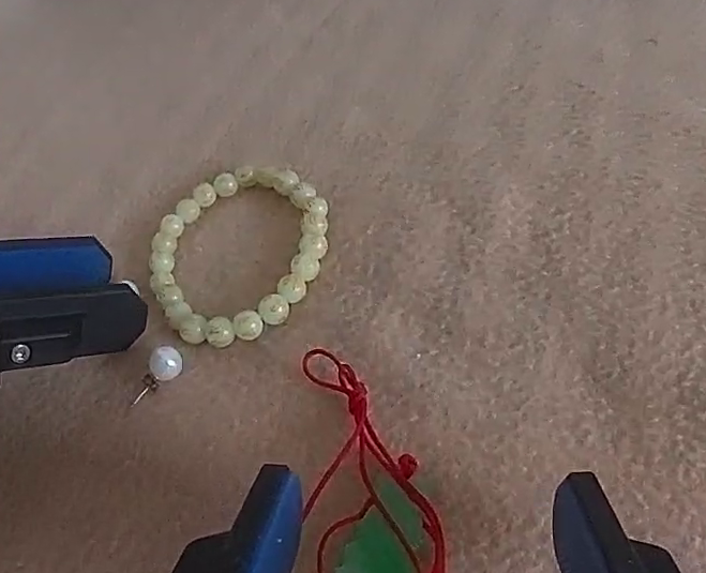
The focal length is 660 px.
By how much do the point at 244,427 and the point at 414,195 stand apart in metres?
0.084

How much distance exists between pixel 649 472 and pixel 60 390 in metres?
0.151

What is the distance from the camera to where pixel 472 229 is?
18.0 centimetres

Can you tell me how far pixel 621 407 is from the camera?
0.462 feet

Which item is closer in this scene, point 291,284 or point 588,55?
point 291,284

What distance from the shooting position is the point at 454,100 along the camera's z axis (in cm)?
21.9

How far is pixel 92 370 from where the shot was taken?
0.171 m

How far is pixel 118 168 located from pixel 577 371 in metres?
0.168

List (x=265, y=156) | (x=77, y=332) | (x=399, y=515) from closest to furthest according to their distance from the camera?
(x=399, y=515)
(x=77, y=332)
(x=265, y=156)

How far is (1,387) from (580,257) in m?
0.167

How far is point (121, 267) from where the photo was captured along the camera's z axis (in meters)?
0.193

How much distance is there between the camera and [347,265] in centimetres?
17.9

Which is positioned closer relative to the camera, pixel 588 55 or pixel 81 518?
pixel 81 518

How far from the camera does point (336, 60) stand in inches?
9.66

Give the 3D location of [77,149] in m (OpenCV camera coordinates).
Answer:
(-0.108, -0.053, 0.237)

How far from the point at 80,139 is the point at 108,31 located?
0.304 feet

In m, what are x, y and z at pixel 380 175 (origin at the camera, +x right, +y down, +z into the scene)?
(0.008, -0.034, 0.200)

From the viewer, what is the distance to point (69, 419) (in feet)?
0.528

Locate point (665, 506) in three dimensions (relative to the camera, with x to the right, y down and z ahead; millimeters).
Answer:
(66, 47, 124)

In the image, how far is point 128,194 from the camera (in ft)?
0.703

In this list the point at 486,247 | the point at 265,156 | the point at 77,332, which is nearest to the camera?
the point at 77,332

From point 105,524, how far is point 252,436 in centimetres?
4.2

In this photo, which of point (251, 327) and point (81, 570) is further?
point (251, 327)
